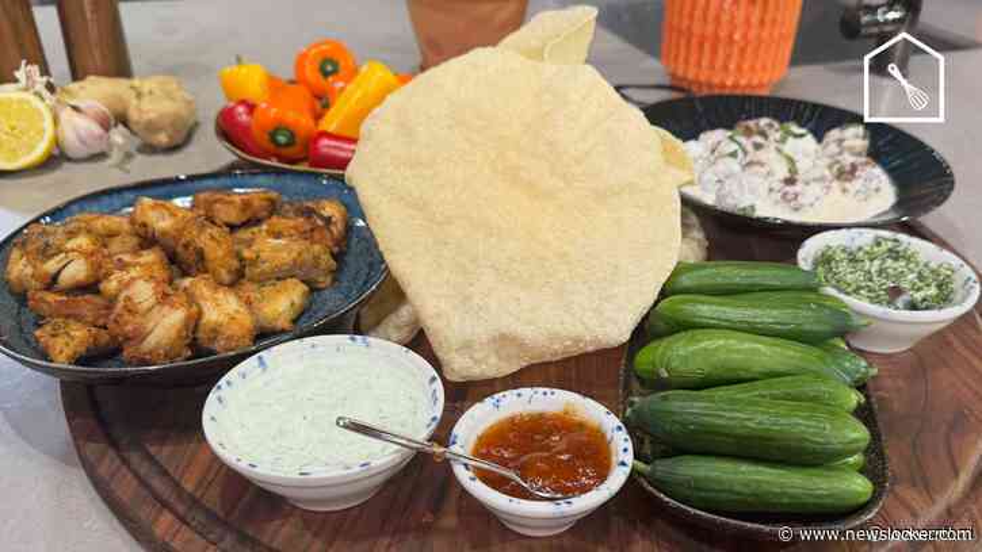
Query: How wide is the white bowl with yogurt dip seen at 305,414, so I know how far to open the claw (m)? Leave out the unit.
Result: 0.127
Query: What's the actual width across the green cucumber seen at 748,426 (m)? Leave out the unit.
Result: 0.029
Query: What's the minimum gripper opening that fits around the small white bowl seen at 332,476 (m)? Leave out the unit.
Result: 0.123
